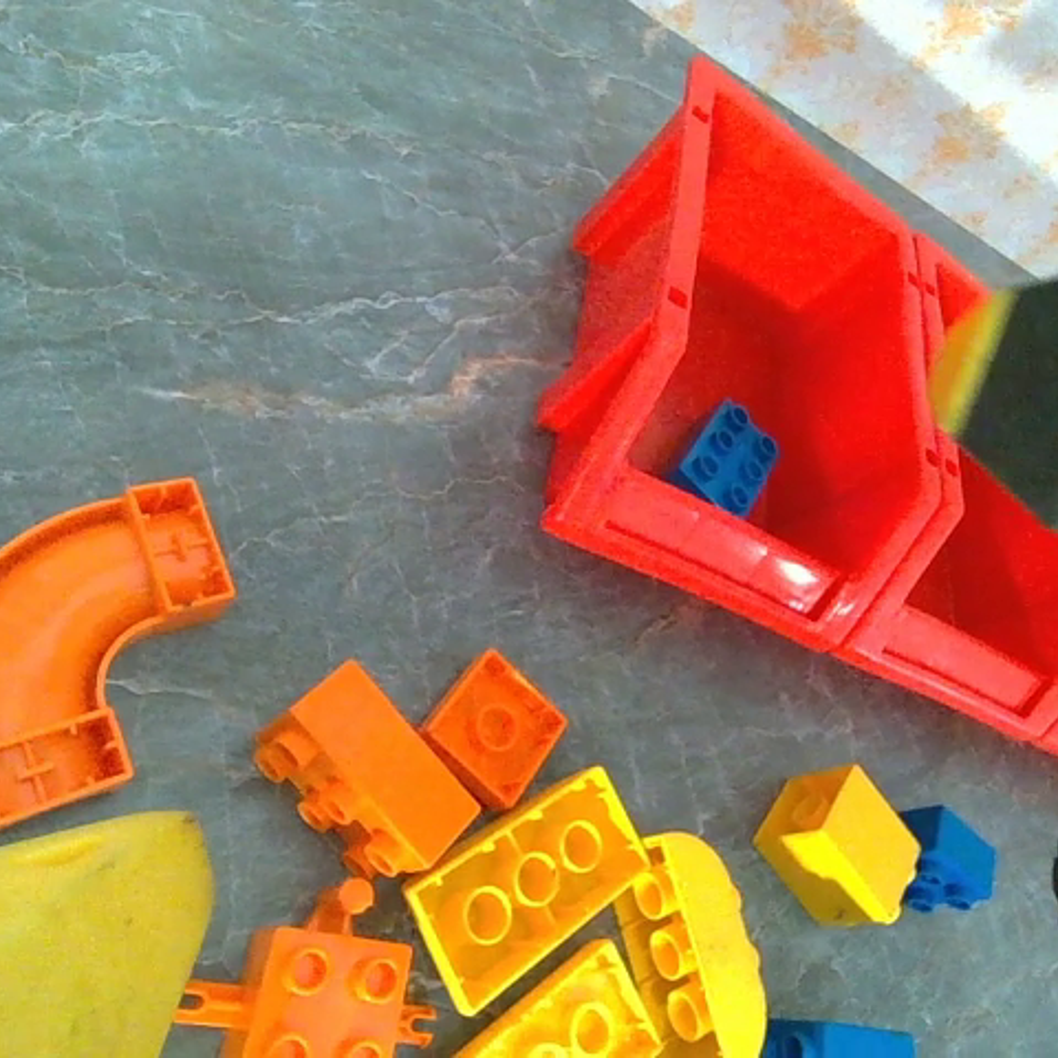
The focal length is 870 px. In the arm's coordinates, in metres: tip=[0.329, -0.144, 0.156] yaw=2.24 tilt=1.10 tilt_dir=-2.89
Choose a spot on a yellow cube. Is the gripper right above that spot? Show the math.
Yellow cube: pixel (836, 838)
Spot straight below the gripper: (261, 927)
Offset right in the picture ≈ 0.165 m
Offset up in the picture ≈ 0.031 m
Picture right, in the arm's axes = (cos(yaw), sin(yaw)) = (cos(2.24), sin(2.24)) = (-0.620, 0.784)
Picture up, in the arm's axes = (-sin(yaw), cos(yaw)) = (-0.784, -0.620)
Move = offset right × picture right + offset up × picture up = 0.165 × (-0.620, 0.784) + 0.031 × (-0.784, -0.620) = (-0.127, 0.110) m
Goal = tip + move = (0.329, -0.144) + (-0.127, 0.110) = (0.202, -0.034) m
Distance to move = √((-0.127)² + 0.110²) = 0.168 m
Lined up (within 0.02 m)? 0.168 ≥ 0.02, so no
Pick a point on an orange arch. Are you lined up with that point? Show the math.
Orange arch: pixel (54, 664)
Spot straight below the gripper: (261, 927)
Offset right in the picture ≈ -0.053 m
Offset up in the picture ≈ 0.049 m
Picture right, in the arm's axes = (cos(yaw), sin(yaw)) = (cos(2.24), sin(2.24)) = (-0.620, 0.784)
Picture up, in the arm's axes = (-sin(yaw), cos(yaw)) = (-0.784, -0.620)
Move = offset right × picture right + offset up × picture up = -0.053 × (-0.620, 0.784) + 0.049 × (-0.784, -0.620) = (-0.006, -0.072) m
Goal = tip + move = (0.329, -0.144) + (-0.006, -0.072) = (0.323, -0.216) m
Distance to move = √((-0.006)² + (-0.072)²) = 0.072 m
Lined up (within 0.02 m)? 0.072 ≥ 0.02, so no
